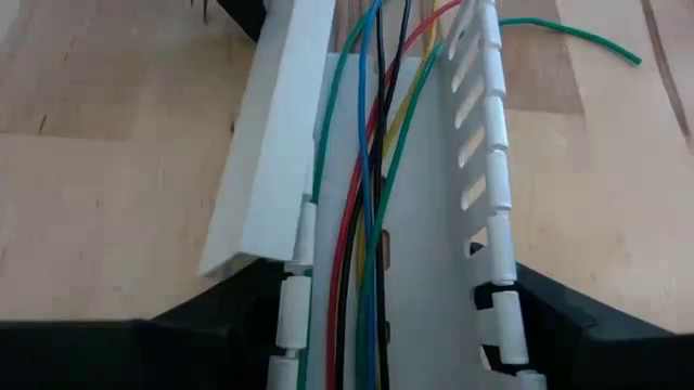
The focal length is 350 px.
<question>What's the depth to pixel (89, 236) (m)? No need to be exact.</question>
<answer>0.11 m.</answer>
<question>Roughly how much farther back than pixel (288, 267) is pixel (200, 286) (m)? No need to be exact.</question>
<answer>0.03 m.</answer>
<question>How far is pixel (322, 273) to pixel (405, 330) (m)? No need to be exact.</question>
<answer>0.03 m.</answer>
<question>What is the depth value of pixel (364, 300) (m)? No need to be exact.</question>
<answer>0.11 m.</answer>
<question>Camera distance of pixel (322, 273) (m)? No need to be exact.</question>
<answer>0.11 m.</answer>
